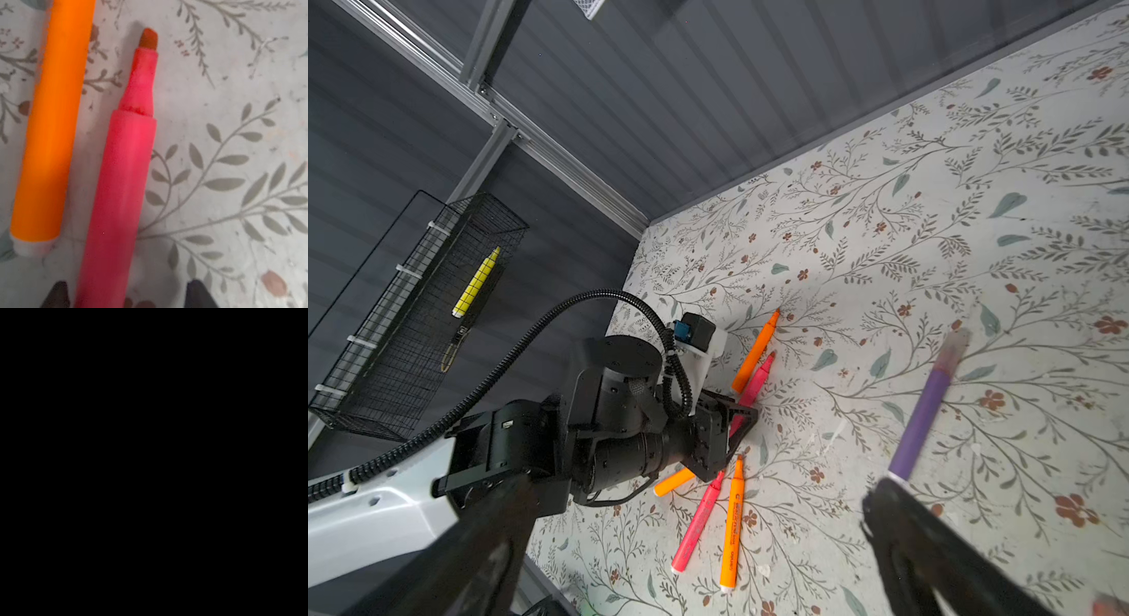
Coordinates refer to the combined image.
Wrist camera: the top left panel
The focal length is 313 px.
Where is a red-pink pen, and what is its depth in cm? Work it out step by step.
Position in the image: (98, 228)
Endpoints: (91, 211), (139, 220)
Size in pixels = sqrt((139 - 91)**2 + (220 - 211)**2) = 49 px
True size ~ 1.5 cm
Depth = focal length * true size / size in pixels = 313 * 1.5 / 49 = 9.6 cm
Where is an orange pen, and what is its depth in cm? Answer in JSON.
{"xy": [62, 73], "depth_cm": 9.4}
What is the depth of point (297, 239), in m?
0.104
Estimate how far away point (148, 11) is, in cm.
10.8
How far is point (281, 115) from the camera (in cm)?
10.6
